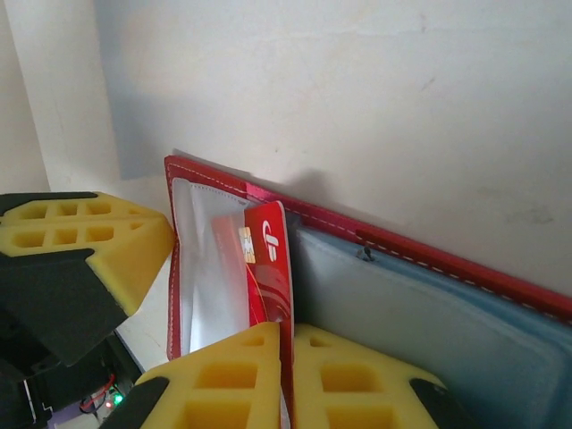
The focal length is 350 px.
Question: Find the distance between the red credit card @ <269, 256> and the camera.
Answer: 0.091 metres.

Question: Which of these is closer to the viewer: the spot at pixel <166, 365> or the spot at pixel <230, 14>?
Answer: The spot at pixel <166, 365>.

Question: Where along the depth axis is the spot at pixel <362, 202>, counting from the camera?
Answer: 0.078 metres.

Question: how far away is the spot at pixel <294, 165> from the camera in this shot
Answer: 0.092 metres.

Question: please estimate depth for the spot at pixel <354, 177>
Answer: 0.078 metres.

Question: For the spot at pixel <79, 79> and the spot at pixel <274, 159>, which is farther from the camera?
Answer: The spot at pixel <79, 79>.

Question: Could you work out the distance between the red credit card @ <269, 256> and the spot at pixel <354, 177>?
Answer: 0.030 metres.

